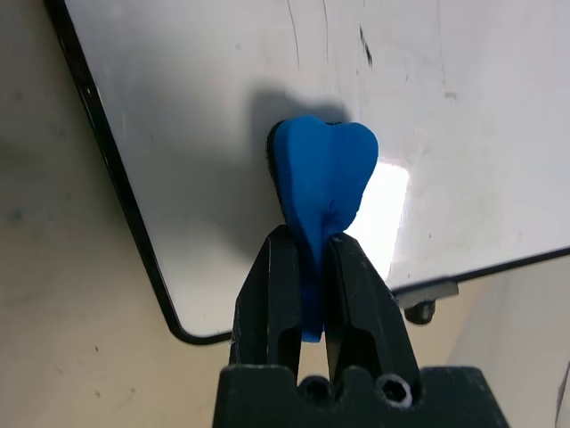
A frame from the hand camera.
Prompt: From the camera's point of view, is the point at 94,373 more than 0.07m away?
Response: Yep

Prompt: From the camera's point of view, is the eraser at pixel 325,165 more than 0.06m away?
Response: Yep

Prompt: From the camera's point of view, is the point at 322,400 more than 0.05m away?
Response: Yep

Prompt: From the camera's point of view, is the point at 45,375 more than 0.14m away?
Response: Nope

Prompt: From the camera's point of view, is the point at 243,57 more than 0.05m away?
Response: Yep

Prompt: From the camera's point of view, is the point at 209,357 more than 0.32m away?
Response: Nope

